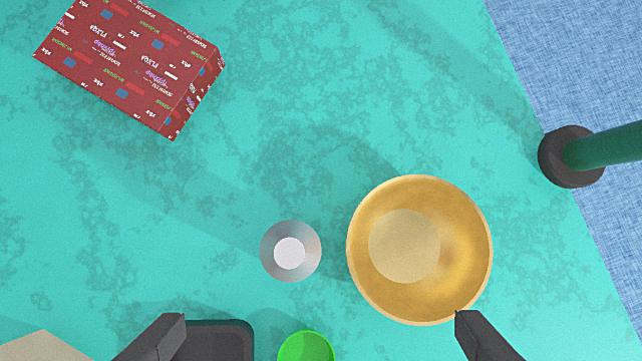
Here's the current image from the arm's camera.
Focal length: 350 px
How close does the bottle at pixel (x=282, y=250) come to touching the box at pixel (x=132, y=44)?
about 0.184 m

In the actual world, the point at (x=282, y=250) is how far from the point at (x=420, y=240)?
about 0.222 m

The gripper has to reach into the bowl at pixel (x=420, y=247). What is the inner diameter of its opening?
about 0.166 m

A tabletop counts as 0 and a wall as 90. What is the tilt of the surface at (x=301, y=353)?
about 0 degrees

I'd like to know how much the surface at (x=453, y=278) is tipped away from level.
about 54 degrees

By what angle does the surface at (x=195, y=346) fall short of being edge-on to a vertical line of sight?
about 90 degrees

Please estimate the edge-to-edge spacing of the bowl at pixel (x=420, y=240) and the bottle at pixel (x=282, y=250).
about 0.030 m

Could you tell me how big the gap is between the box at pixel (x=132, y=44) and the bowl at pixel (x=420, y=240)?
about 0.256 m

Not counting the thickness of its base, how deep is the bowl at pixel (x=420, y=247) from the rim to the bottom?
about 0.064 m

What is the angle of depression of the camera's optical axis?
about 81 degrees

